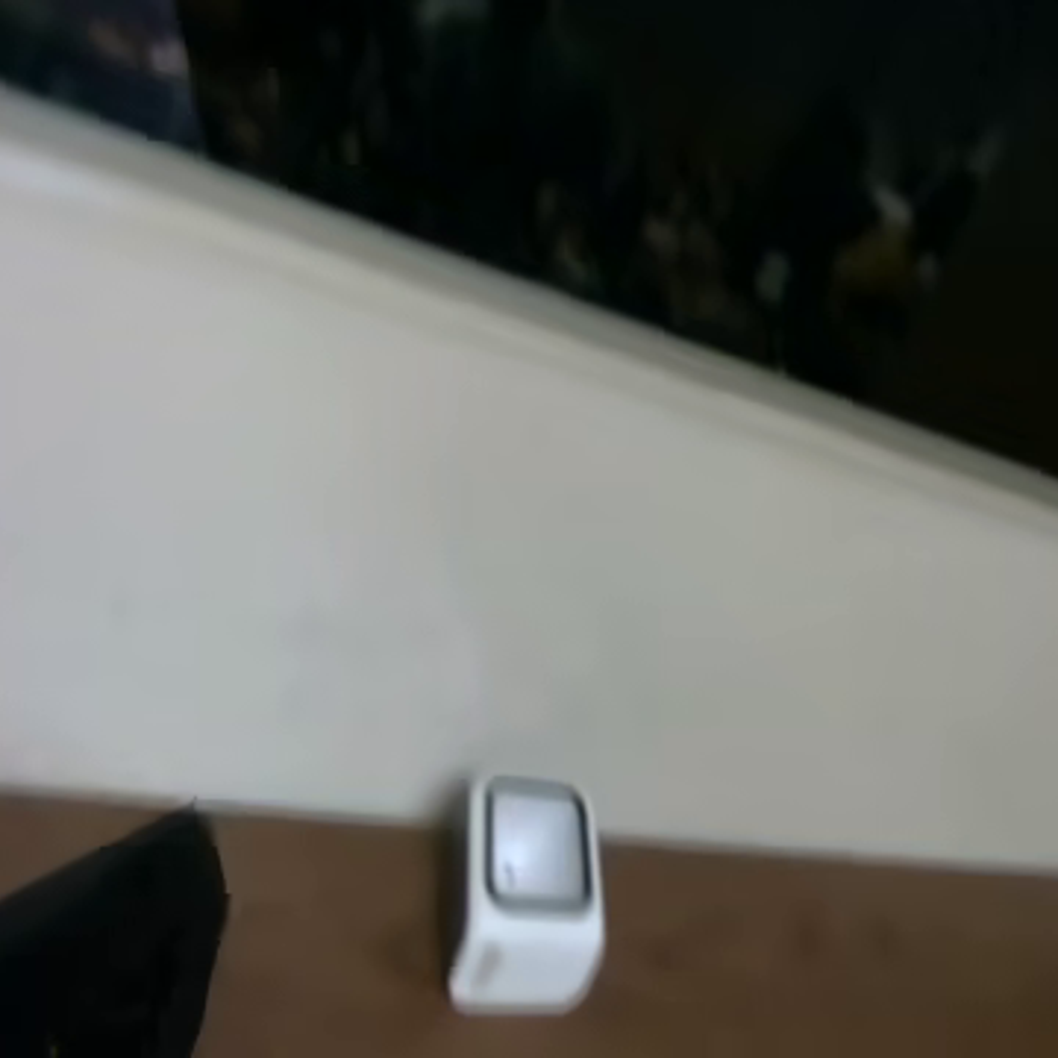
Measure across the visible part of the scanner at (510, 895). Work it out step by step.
True span ≈ 8.8 cm
Endpoints: (460, 892), (601, 903)
Apparent span = √((601 - 460)² + (903 - 892)²) = 141 px
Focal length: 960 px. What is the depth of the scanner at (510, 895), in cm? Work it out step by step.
Distance = focal length × true span / apparent span = 960 × 8.8 / 141 = 59.9 cm
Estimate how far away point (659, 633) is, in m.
0.63
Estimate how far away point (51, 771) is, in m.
0.55
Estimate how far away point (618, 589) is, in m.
0.60
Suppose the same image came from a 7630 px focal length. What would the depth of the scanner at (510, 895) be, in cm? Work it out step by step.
Distance = focal length × true span / apparent span = 7630 × 8.8 / 141 = 476.2 cm
